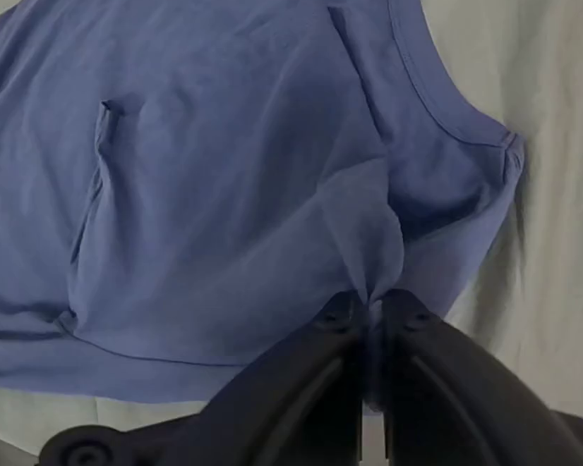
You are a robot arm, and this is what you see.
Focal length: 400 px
By my estimate, the point at (411, 311) is 9 cm from the camera.
Looking through the camera, the point at (490, 305) is about 15 cm away.
Measured from the camera, the point at (394, 65) is 17 cm away.
Looking through the camera, the point at (70, 237) is about 25 cm away.
The estimated distance from the point at (411, 311) to the point at (280, 103) is 13 cm.
The camera is separated from the point at (534, 167) by 15 cm.
Depth comparison of the point at (495, 107) and the point at (280, 103): the farther is the point at (280, 103).
